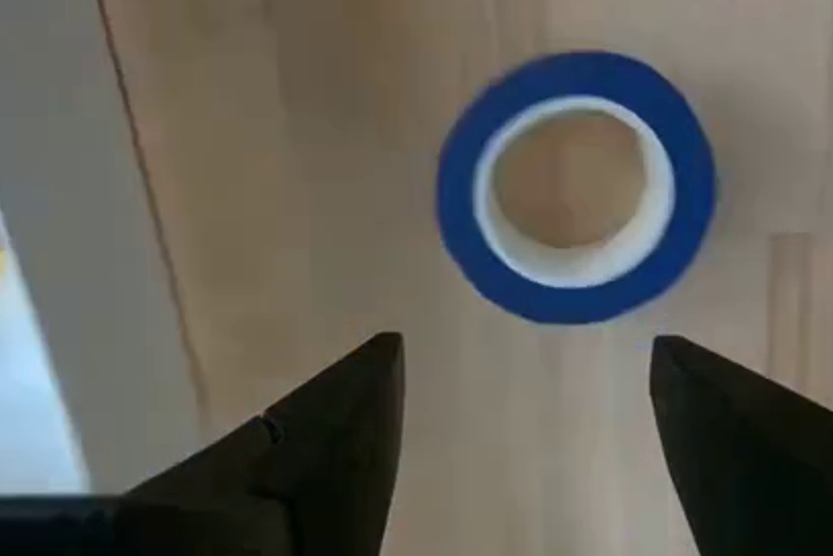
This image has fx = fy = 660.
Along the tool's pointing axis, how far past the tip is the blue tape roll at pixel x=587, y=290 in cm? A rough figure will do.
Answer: 4
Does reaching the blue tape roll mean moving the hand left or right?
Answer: right
